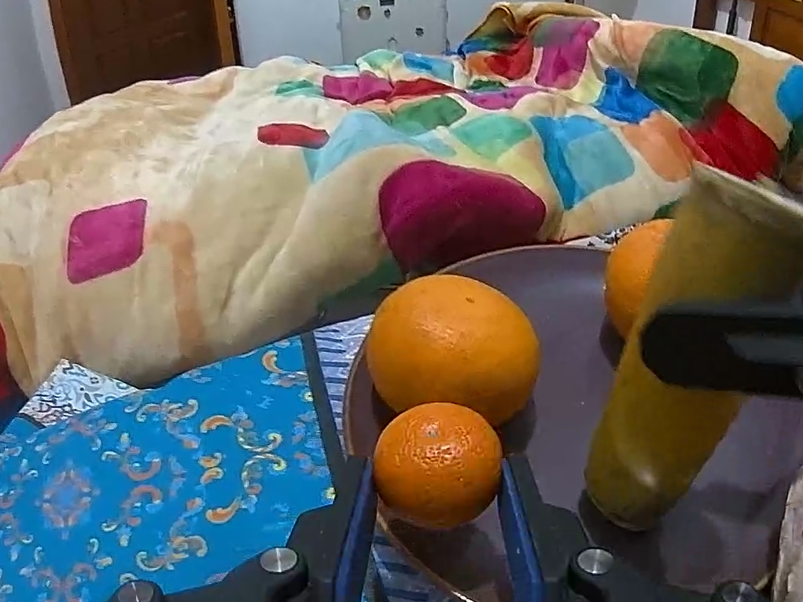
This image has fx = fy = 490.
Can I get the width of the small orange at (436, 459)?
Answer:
30 mm wide.
